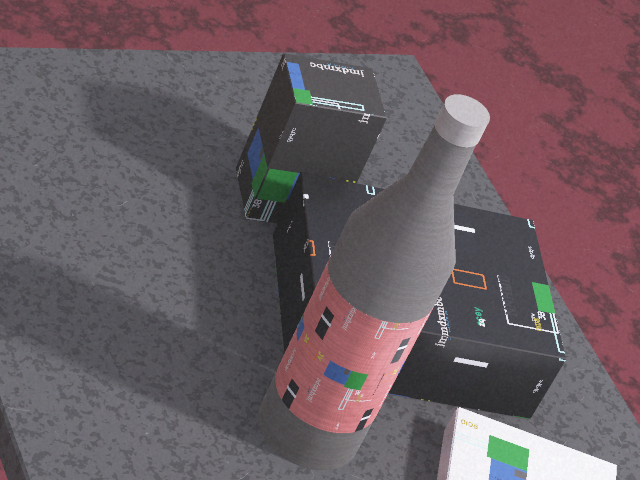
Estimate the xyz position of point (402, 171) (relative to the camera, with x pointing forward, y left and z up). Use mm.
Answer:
(1686, -69, 57)

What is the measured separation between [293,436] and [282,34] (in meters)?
2.143

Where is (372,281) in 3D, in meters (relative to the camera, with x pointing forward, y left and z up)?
(1.289, -0.034, -0.027)

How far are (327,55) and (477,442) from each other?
46.7 cm

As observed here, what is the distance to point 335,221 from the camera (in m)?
1.497

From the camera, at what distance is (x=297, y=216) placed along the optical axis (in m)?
1.511

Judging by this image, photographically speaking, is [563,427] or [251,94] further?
[251,94]

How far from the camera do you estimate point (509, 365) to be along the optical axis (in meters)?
1.471

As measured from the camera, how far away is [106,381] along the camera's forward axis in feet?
4.577

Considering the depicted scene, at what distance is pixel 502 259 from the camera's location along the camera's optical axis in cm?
153.1

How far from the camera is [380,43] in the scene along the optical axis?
3.553 meters

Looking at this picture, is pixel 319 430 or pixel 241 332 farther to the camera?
pixel 241 332

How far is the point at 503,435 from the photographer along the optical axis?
4.762ft

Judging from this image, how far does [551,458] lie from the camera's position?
145.1cm

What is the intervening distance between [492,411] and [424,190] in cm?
29.5

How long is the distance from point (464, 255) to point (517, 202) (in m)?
1.841

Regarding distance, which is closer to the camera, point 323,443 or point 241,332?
point 323,443

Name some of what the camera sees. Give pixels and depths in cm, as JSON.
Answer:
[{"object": "box", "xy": [308, 131], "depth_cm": 151.8}]
